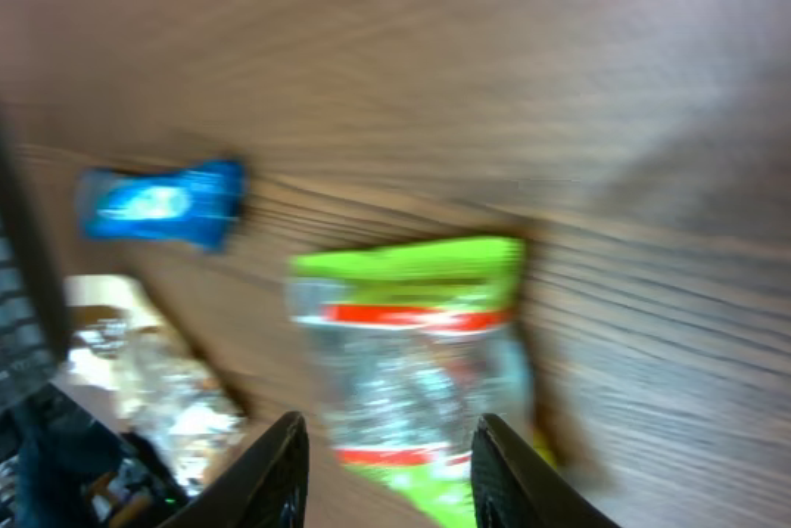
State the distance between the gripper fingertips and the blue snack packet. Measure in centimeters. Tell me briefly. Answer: Around 24.3 cm, I'd say.
